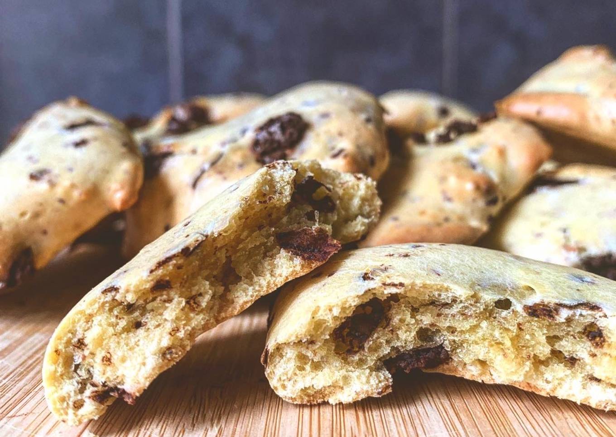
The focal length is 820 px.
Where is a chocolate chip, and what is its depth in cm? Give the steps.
Location: (418, 359)
Opposite edges: (385, 365), (448, 353)
Size in pixels = √((448 − 385)² + (365 − 353)²) = 64 px
Actual size ≈ 1.2 cm
Depth = focal length × actual size / size in pixels = 820 × 1.2 / 64 = 15.4 cm
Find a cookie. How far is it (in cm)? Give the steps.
Location: (201, 282)
Opposite edges: (45, 390), (363, 176)
Size in pixels = √((363 − 45)² + (390 − 176)²) = 383 px
Actual size ≈ 7.0 cm
Depth = focal length × actual size / size in pixels = 820 × 7.0 / 383 = 15.0 cm
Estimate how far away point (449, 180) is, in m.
0.20
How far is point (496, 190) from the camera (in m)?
0.20
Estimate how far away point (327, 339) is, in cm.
14.9
